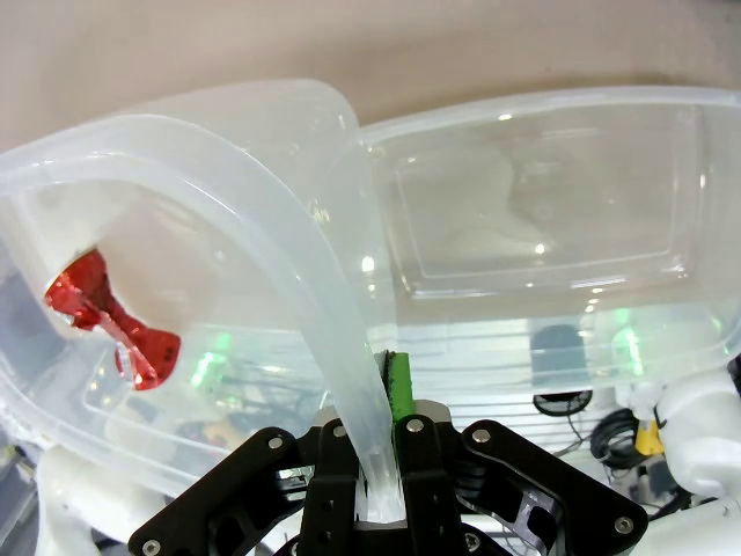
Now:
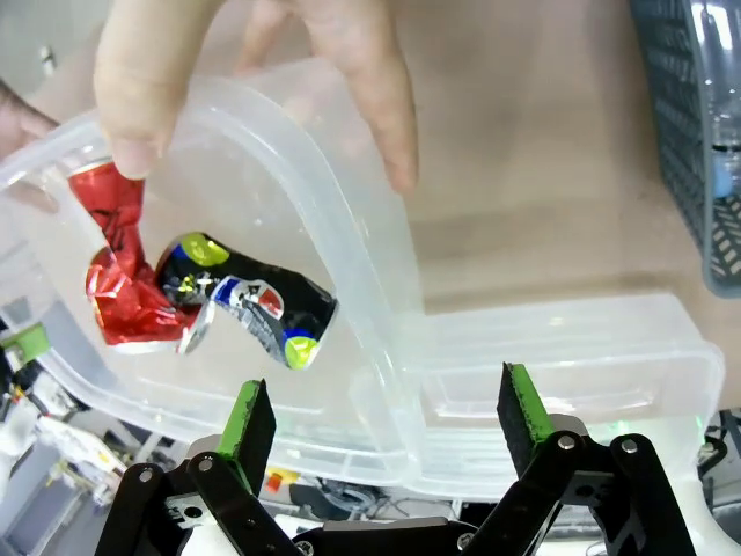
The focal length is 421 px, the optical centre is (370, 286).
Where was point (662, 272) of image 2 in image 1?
[680, 74]
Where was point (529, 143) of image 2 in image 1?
out of view
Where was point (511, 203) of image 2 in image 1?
out of view
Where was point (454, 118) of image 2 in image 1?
out of view
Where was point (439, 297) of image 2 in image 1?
[413, 101]
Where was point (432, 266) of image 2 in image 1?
[404, 59]
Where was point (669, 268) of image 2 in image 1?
[686, 69]
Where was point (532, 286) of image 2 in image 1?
[529, 82]
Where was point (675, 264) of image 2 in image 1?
[692, 65]
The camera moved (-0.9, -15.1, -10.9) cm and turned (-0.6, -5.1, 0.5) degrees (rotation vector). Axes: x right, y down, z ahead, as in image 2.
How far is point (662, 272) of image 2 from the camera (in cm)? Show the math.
In image 1: (680, 74)
Lens distortion: too large to triangulate
Depth by eye ≈ 31.0 cm
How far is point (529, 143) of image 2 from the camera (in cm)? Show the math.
In image 1: out of view, so can't triangulate
Depth by eye ≈ 28.9 cm
